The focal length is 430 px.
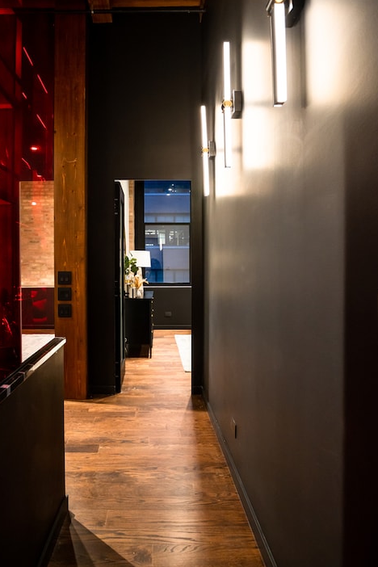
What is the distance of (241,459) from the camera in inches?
102

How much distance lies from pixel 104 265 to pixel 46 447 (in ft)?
8.95

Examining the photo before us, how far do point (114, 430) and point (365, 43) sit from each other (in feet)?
10.6

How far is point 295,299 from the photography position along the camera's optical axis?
1.61 meters

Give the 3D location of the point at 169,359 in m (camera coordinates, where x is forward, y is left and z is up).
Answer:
(6.25, 0.29, -1.08)

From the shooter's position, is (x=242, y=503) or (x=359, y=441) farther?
(x=242, y=503)

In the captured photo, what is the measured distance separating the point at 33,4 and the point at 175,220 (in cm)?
811

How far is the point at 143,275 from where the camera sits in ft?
30.4

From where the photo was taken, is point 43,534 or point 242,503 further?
point 242,503

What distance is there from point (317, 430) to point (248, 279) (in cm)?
111

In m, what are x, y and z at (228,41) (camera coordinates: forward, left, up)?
(2.89, -0.26, 1.63)

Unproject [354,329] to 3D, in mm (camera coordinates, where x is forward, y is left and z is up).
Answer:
(1159, -432, -121)

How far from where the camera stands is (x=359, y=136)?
111 centimetres

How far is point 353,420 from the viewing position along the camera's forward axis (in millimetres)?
1172

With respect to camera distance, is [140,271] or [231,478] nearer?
[231,478]

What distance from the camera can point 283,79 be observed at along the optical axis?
5.13ft

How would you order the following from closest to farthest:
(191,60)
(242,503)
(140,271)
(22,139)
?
(22,139) → (242,503) → (191,60) → (140,271)

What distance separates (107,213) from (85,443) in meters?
2.33

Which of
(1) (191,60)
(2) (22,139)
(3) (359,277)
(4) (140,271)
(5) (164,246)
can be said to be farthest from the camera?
(5) (164,246)

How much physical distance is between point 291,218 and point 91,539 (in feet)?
5.97

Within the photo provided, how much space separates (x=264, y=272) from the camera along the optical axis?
2044mm

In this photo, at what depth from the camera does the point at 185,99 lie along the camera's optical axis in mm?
4533

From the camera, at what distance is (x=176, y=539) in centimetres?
218
